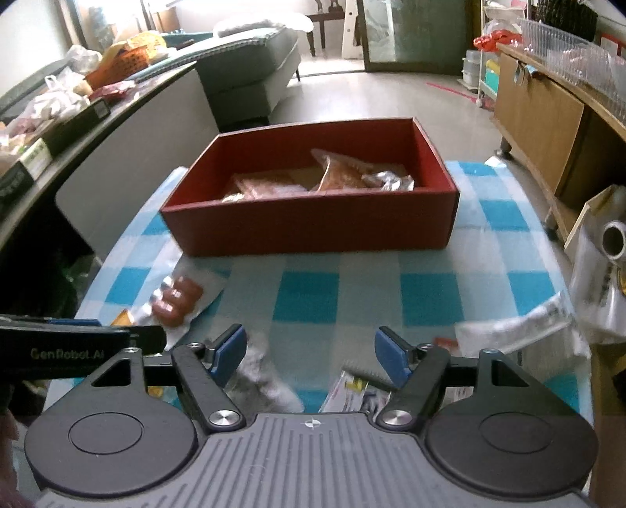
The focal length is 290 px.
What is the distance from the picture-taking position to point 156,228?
1.174ft

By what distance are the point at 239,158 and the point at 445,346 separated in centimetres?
35.6

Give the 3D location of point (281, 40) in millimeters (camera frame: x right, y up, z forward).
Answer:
(-117, 843, 857)

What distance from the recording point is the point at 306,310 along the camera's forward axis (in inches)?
9.73

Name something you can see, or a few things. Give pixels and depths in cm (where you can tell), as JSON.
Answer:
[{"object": "sofa", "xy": [250, 70], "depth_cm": 75.1}, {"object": "wooden cabinet", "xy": [548, 117]}, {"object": "printed packet", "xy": [360, 391], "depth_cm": 18.7}, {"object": "clear sausage pack", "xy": [176, 299]}, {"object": "red box", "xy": [309, 227], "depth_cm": 26.0}, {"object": "foil roll", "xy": [612, 235]}]

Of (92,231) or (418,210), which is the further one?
(92,231)

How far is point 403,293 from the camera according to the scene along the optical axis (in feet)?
0.80

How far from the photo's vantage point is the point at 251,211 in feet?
0.83

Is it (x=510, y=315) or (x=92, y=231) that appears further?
(x=92, y=231)

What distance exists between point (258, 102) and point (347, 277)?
2.718ft

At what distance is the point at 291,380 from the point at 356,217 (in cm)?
14.5

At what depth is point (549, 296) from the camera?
21.1cm

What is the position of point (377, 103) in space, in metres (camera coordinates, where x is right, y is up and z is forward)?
(0.292, 0.723, 1.145)

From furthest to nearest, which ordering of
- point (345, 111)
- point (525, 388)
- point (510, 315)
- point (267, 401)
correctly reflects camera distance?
point (345, 111)
point (510, 315)
point (267, 401)
point (525, 388)

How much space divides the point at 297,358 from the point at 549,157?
0.68 meters

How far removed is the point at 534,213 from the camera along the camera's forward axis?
0.28m

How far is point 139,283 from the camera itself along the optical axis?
11.61 inches

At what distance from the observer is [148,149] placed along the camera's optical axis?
52.0cm
